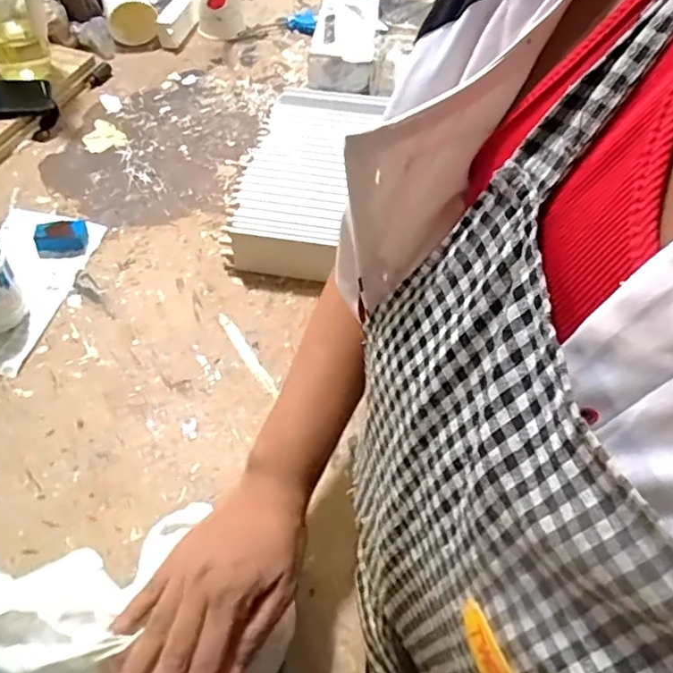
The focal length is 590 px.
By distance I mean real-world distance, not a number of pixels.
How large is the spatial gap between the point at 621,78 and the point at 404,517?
8.75 inches

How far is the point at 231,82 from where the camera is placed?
3.208 ft

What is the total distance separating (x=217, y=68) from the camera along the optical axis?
1010 millimetres

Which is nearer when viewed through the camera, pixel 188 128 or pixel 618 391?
pixel 618 391

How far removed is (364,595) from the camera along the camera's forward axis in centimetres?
48.0

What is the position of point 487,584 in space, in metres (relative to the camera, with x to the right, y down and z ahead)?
(0.058, 0.095, 0.244)

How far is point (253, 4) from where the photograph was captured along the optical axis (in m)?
1.165

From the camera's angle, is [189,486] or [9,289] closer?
[189,486]

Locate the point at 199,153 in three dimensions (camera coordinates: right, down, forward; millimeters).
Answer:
(-204, -274, 850)

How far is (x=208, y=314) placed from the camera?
2.186 feet

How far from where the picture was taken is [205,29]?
41.20 inches

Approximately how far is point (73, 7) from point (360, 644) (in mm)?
1069

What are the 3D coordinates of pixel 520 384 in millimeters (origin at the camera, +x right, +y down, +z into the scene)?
(67, 17, 220)

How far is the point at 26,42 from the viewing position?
0.867 meters

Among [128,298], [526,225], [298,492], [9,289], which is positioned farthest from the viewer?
[128,298]

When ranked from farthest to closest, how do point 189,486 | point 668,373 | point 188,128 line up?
point 188,128, point 189,486, point 668,373

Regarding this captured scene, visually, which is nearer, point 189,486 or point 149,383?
point 189,486

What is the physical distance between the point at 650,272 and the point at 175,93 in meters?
0.947

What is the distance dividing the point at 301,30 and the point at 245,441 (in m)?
0.878

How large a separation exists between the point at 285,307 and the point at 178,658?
37.4 centimetres

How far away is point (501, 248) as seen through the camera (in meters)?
0.235

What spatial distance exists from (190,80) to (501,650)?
978 millimetres

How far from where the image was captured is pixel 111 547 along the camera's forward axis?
517 mm
